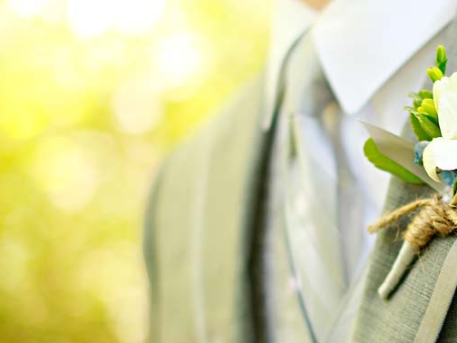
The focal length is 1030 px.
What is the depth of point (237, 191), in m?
0.640
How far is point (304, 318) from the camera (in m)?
0.575
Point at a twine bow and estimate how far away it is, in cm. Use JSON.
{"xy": [455, 210], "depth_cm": 45.1}
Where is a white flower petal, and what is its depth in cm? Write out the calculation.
Location: (452, 104)
Endpoints: (451, 76), (452, 137)
Size in the image = √((452 − 451)² + (137 − 76)²) = 61 px
Physical size ≈ 2.6 cm
Distance = focal length × physical size / size in the image = 1030 × 2.6 / 61 = 43.9 cm
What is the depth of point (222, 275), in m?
0.624
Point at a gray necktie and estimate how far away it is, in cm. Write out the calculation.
Location: (311, 189)
Endpoints: (303, 36), (319, 338)
Size in the image = √((319 − 303)² + (338 − 36)²) = 302 px
Physical size ≈ 17.3 cm
Distance = focal length × physical size / size in the image = 1030 × 17.3 / 302 = 59.0 cm
